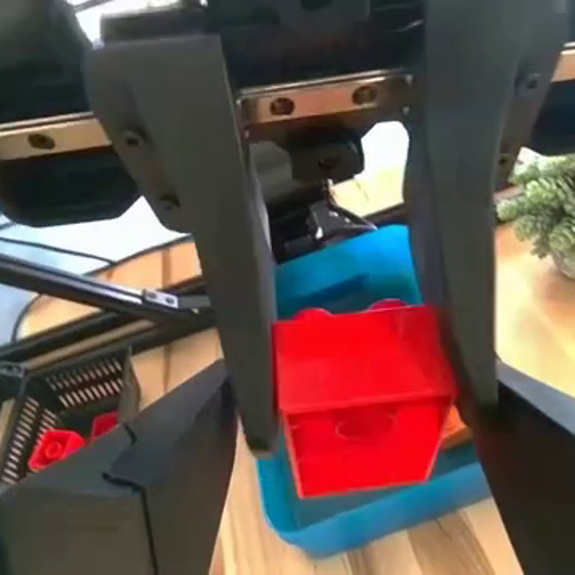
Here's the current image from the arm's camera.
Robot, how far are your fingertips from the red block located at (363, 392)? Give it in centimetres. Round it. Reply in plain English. The Euclidean distance from the gripper fingertips to the red block located at (363, 392) is 1 centimetre.
